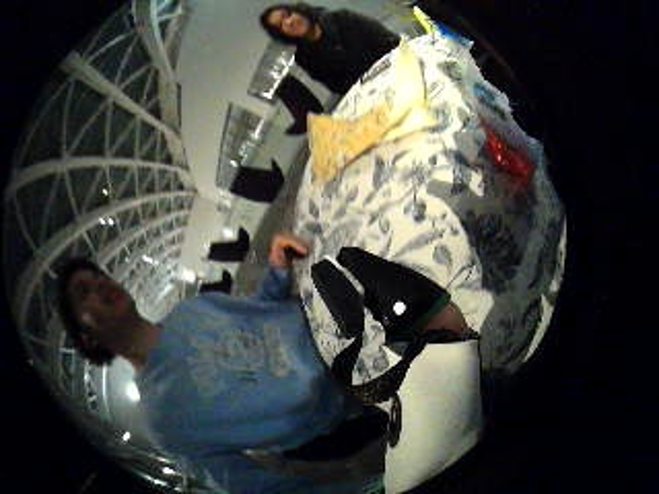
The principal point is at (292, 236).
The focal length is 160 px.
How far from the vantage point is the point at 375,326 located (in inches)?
6.55

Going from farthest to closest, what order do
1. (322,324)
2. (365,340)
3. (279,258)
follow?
1. (279,258)
2. (322,324)
3. (365,340)

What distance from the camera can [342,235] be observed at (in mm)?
290

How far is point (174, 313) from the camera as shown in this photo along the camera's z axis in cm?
38.4

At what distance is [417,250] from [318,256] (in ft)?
0.687

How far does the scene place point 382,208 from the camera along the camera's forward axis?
223mm

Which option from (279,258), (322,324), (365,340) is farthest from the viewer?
(279,258)

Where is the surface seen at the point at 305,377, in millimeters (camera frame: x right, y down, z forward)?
(28, 302, 267)

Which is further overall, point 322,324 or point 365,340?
point 322,324

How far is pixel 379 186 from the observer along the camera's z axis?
240mm

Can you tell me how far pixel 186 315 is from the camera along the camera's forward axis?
38.1 cm

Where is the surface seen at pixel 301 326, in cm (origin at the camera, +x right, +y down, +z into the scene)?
(2.4, 23.5, 38.0)

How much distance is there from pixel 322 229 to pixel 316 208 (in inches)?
3.36

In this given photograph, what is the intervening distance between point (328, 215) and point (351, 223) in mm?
85

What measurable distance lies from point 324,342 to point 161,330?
419 millimetres

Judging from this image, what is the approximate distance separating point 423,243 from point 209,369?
444 mm

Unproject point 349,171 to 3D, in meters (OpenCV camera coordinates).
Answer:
(0.130, -0.148, 0.339)

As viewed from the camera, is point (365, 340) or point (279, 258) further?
point (279, 258)

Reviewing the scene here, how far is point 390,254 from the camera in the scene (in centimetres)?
18.7

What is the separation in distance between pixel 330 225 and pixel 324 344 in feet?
0.771

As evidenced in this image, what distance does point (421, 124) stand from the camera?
16.9 cm

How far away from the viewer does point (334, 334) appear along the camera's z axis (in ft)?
0.737
